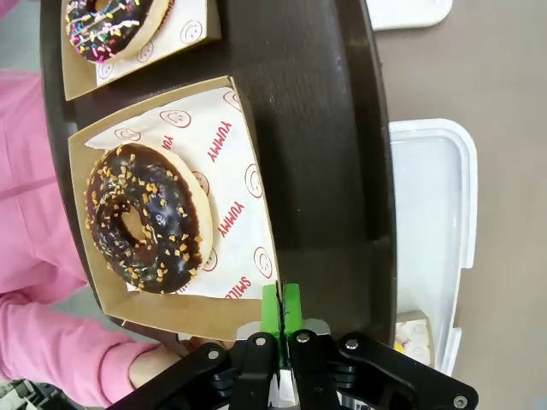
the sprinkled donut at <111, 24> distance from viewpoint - 6.0 inches
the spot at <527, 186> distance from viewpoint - 11.4 inches
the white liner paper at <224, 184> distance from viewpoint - 6.1 inches
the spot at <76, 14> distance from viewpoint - 6.1 inches
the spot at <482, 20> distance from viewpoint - 9.9 inches
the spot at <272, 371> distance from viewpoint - 3.4 inches
